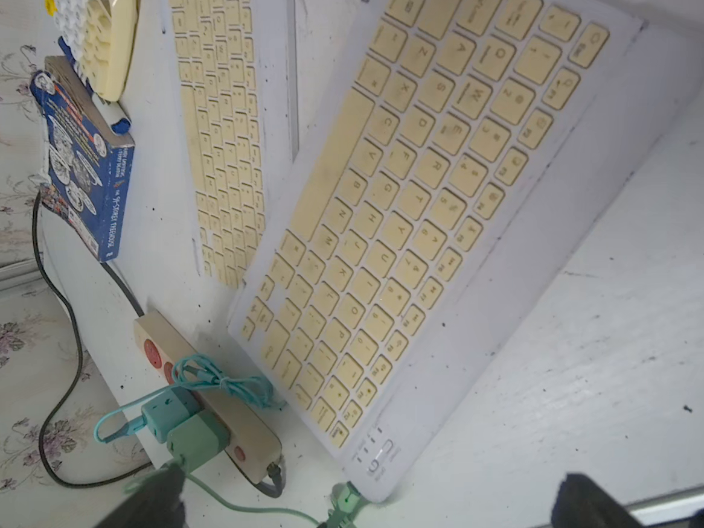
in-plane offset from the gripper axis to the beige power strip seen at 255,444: Left: 11 cm and down: 26 cm
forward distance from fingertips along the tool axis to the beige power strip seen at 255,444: 24 cm
